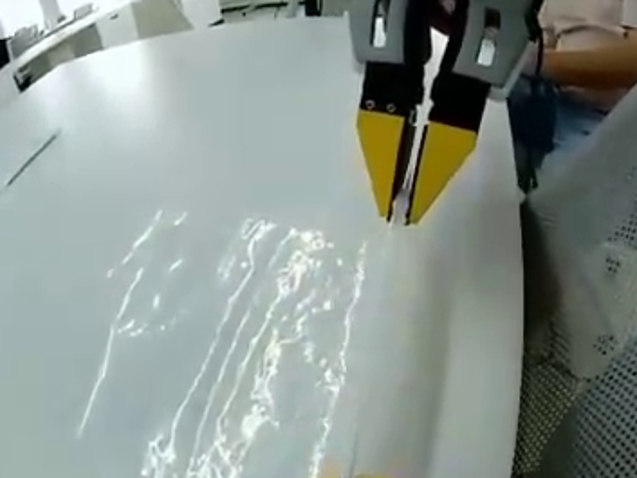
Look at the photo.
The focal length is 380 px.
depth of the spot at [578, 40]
24.1 inches.
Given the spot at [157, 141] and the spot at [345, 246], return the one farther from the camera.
The spot at [157, 141].
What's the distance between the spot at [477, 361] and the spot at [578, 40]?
32.8 inches.
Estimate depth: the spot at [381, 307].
7.8 inches.
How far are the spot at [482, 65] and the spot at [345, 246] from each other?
5.2 inches.
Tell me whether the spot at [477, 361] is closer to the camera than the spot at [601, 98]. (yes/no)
Yes.
